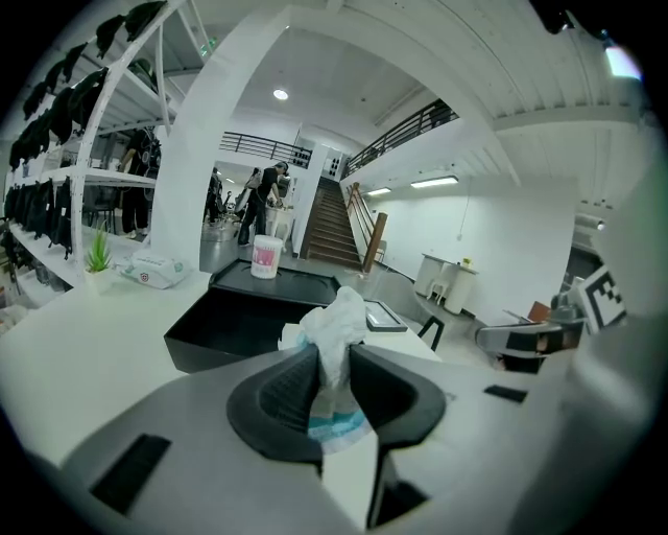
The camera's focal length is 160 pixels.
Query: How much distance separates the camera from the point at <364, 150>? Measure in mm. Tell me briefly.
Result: About 4769 mm from the camera.
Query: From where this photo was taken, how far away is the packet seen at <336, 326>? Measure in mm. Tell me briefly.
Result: About 100 mm from the camera.
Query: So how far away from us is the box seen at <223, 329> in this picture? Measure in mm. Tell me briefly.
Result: 212 mm or so.
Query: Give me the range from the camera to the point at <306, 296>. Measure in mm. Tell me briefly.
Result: Approximately 277 mm.
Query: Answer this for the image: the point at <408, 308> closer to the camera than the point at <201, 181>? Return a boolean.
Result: False
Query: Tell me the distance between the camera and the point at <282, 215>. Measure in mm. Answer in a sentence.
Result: It's 2663 mm away.
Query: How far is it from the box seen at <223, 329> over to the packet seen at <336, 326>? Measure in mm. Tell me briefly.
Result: Straight line: 217 mm.
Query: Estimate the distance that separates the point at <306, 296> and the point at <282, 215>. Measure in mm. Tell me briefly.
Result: Close to 2719 mm.
